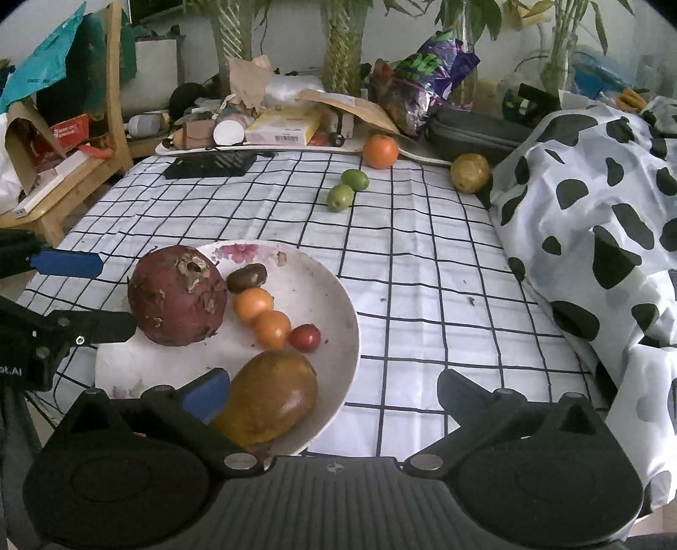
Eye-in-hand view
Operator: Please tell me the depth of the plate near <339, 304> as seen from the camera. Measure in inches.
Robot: ~9.2 in
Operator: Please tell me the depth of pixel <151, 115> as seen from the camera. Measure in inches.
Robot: ~30.8 in
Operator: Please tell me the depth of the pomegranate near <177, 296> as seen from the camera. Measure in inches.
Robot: ~7.4 in
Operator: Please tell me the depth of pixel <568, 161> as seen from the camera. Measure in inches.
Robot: ~11.7 in
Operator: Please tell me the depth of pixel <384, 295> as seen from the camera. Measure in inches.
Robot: ~10.8 in
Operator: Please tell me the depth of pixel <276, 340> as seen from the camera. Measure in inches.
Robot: ~8.6 in
